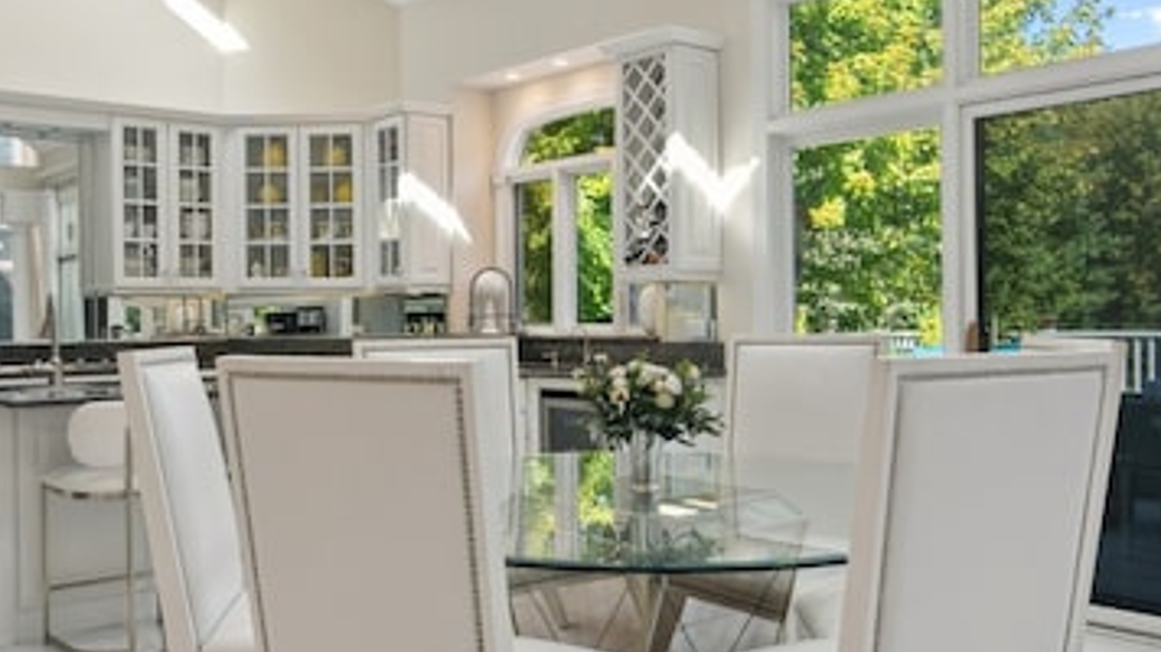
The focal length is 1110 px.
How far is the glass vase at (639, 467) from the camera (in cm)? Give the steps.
Edge pixels: (638, 431), (635, 514)
Physical span ≈ 18.9 cm
Span in the image = √((638 - 635)² + (514 - 431)²) = 83 px
Depth = focal length · physical span / span in the image = 1110 · 18.9 / 83 = 252.8 cm
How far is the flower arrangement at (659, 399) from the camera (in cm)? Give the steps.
Edge pixels: (581, 395), (712, 396)
Physical span ≈ 28.6 cm
Span in the image = √((712 - 581)² + (396 - 395)²) = 131 px
Depth = focal length · physical span / span in the image = 1110 · 28.6 / 131 = 242.3 cm
